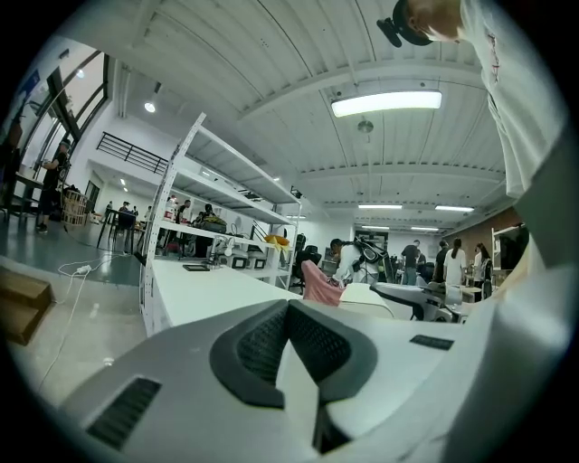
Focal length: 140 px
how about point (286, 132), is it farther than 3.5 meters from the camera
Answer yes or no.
No.
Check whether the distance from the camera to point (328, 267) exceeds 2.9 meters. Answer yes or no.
Yes.
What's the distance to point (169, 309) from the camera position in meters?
Around 0.28 meters.
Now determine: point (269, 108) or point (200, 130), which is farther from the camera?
Point (269, 108).
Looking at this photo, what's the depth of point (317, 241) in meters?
Around 5.10 meters.
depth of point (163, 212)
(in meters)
Around 0.72 meters.
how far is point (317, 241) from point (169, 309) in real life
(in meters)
Around 5.04 meters.
